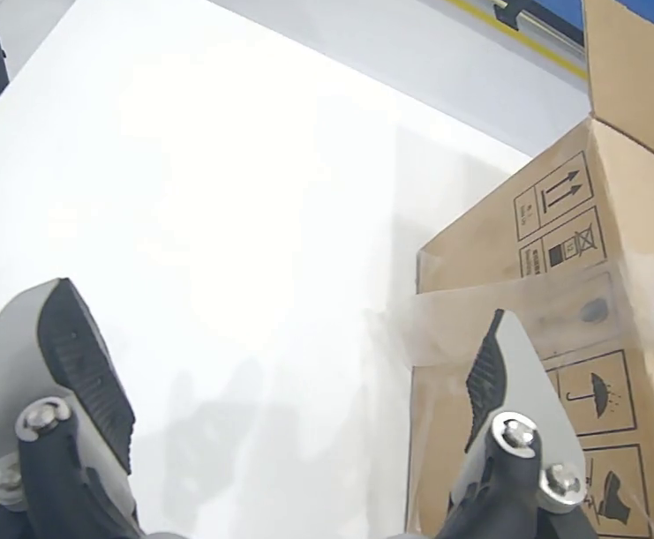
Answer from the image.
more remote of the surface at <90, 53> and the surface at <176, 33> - The surface at <176, 33>.
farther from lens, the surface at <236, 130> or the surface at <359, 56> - The surface at <359, 56>.
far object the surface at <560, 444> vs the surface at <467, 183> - The surface at <467, 183>.
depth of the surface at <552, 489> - 3.3 inches.
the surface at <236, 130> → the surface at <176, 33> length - 4.4 inches.
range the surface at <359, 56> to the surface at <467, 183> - 52.7 inches.
